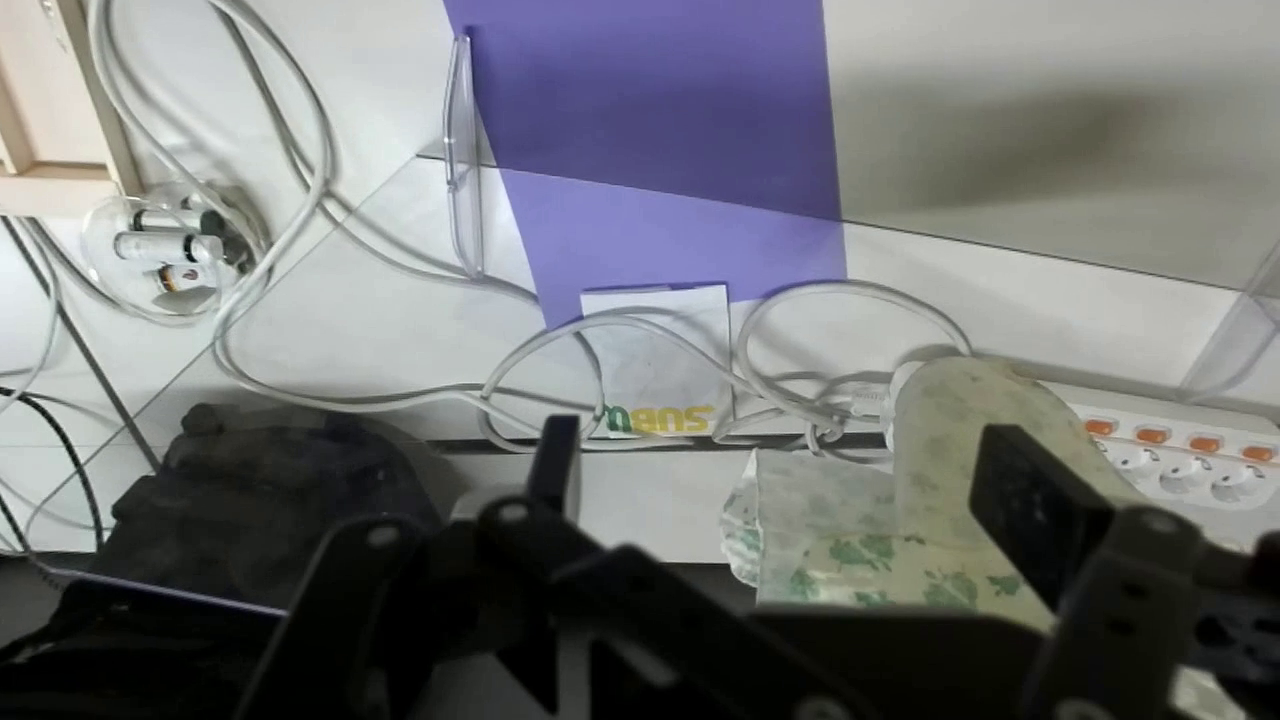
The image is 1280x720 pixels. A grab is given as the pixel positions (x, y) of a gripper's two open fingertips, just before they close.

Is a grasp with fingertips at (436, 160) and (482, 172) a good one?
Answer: Yes

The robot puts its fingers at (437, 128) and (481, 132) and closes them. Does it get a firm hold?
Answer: Yes

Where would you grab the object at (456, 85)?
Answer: [[439, 125], [479, 132]]

